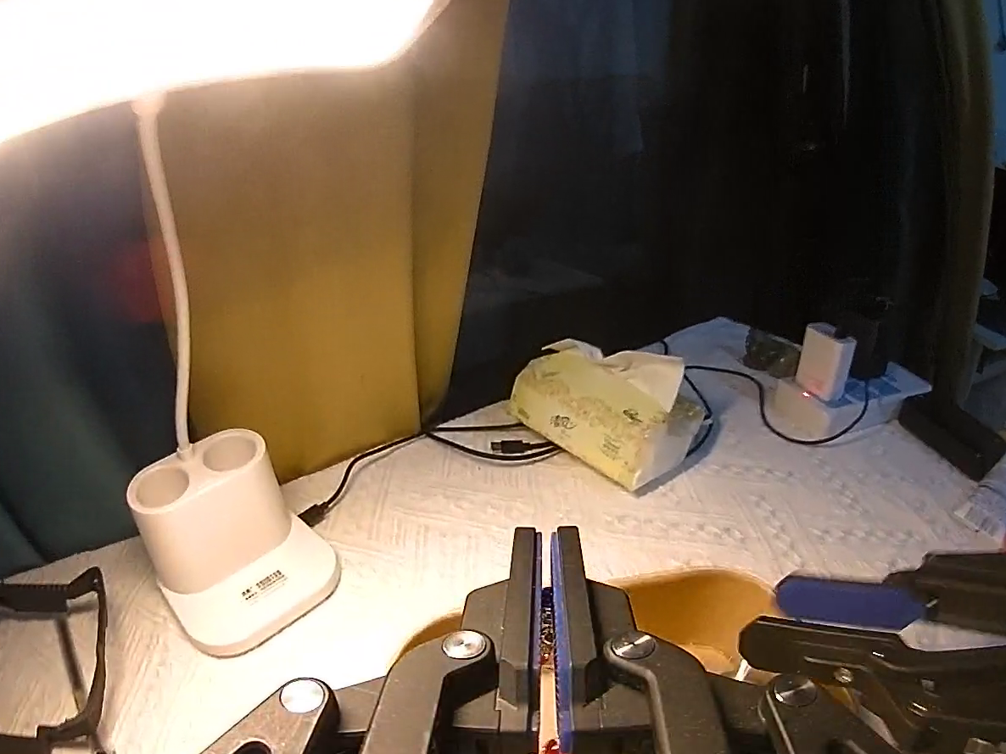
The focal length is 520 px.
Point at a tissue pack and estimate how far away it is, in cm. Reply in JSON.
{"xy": [617, 413], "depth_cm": 33.8}
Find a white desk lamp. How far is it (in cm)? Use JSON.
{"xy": [231, 570], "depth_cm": 24.5}
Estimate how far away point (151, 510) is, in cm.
20.5
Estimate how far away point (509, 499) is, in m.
0.344
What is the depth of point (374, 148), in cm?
26.1
